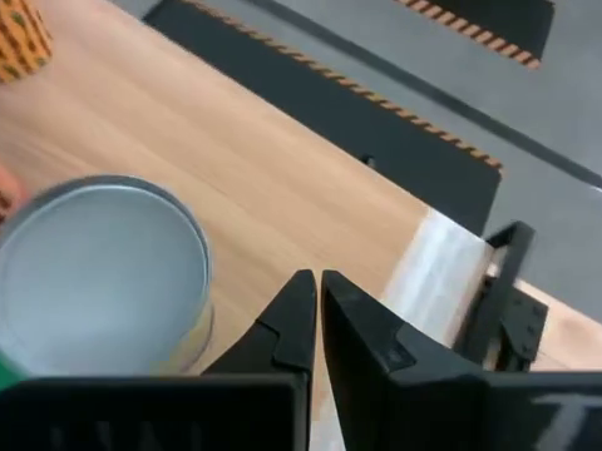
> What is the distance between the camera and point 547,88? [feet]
6.0 ft
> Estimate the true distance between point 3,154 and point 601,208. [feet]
6.4 ft
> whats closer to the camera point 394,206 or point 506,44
Point 394,206
